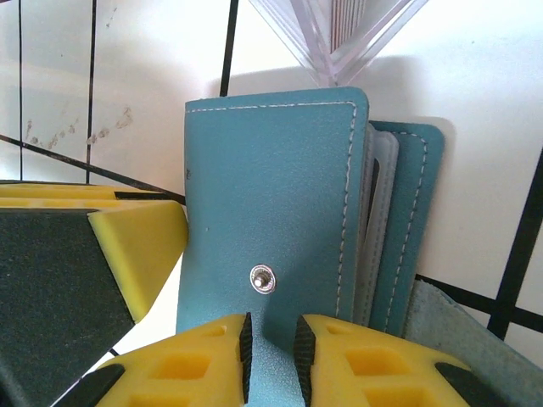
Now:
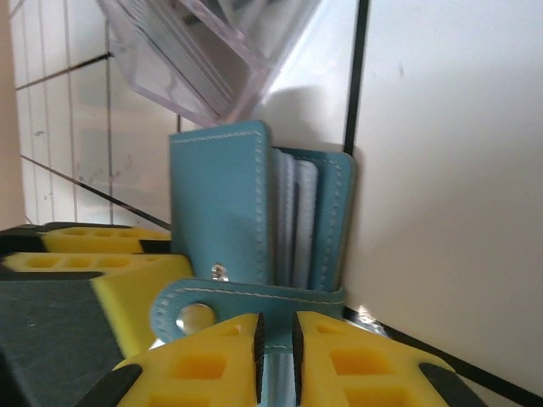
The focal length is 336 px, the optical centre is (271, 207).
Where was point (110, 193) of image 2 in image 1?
[87, 160]
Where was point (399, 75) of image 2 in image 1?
out of view
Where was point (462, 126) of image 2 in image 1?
out of view
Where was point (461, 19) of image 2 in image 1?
out of view
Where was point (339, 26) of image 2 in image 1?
out of view
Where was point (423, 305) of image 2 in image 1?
out of view
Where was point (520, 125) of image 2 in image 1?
out of view
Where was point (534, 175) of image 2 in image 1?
out of view
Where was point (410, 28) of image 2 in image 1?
out of view
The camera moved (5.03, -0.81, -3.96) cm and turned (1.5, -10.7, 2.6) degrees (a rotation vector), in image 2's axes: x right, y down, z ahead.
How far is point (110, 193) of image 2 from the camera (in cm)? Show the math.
In image 1: (87, 160)
Lens distortion: small
Without the rotation = (87, 160) rotated by (-1.5, 10.7, -2.6) degrees = (161, 179)
Disparity in x = 161 - 110 = 51 px
Pixels from centre = 161 - 271 = -110 px
Depth = (focal length × move right - pixels from centre × move ahead) / disparity = (336 × 5.03 - (-110) × (-3.96)) / 51 = (1690.08 - 435.6) / 51 = 1254.48 / 51 = 24.6 cm
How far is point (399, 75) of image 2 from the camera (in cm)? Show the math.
In image 1: out of view, so can't triangulate
Depth by eye ≈ 8.5 cm
